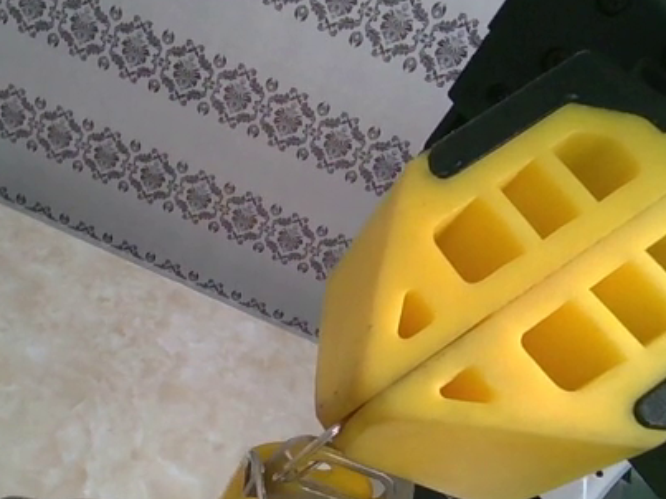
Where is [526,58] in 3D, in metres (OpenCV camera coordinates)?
(0.039, -0.038, 0.139)

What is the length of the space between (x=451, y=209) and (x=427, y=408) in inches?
1.15

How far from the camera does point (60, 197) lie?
784mm

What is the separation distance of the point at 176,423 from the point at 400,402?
532 mm

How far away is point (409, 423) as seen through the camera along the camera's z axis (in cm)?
8.5

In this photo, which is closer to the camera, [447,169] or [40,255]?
[447,169]

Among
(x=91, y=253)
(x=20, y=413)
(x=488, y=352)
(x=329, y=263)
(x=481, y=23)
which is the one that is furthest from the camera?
(x=329, y=263)

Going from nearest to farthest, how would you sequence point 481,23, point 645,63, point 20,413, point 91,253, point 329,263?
point 645,63
point 20,413
point 481,23
point 91,253
point 329,263

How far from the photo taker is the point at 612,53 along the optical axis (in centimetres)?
12.7

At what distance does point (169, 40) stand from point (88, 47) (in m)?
0.093

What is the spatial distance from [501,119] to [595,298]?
3.0 centimetres

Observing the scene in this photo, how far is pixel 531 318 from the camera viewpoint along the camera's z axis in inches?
3.58

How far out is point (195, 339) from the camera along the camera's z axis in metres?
0.676

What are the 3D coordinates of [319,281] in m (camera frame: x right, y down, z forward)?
(-0.017, 0.040, 0.806)

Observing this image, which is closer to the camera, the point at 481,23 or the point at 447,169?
the point at 447,169

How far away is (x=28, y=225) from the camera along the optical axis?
2.312ft

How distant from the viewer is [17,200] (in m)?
0.791

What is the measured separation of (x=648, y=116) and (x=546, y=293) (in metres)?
0.036

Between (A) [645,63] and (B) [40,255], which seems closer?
(A) [645,63]

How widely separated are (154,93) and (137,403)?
0.342 meters

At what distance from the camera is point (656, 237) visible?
0.098 meters

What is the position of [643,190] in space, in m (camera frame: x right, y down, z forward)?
(0.045, -0.008, 0.101)

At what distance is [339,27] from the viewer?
66.1 cm
